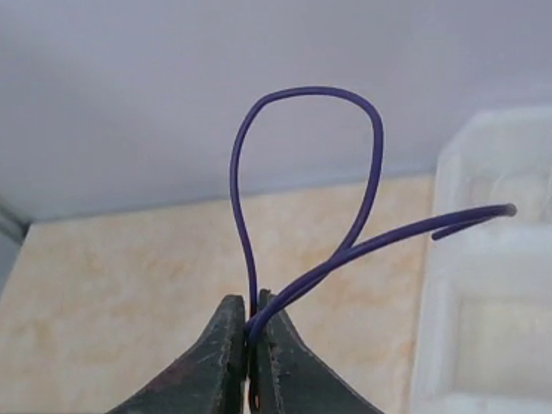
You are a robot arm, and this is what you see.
depth to the surface at x=491, y=51 (centimeters)	45.4
the surface at x=551, y=86 camera distance (centimeters)	47.2
the surface at x=439, y=364 compared to the surface at x=322, y=310, nearer	surface at x=439, y=364
